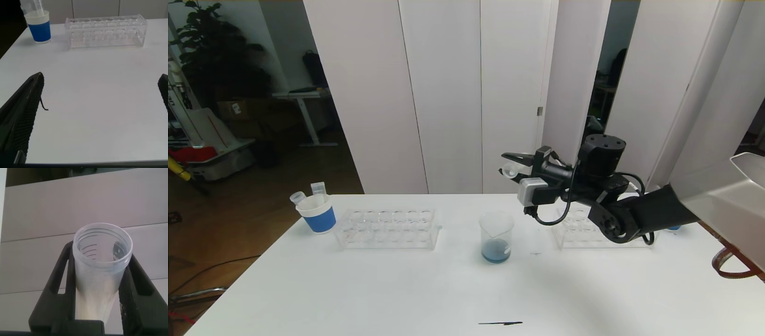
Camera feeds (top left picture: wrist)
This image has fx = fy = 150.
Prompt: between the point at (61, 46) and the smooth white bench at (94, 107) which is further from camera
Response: point at (61, 46)

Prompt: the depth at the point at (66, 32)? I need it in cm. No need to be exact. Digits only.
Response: 45

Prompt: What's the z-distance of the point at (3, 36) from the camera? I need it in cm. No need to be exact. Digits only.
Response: 258

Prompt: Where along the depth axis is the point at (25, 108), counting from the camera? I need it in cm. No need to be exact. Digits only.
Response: 9

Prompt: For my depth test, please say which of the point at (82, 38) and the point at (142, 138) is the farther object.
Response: point at (82, 38)

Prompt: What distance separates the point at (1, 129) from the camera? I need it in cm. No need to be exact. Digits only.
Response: 7

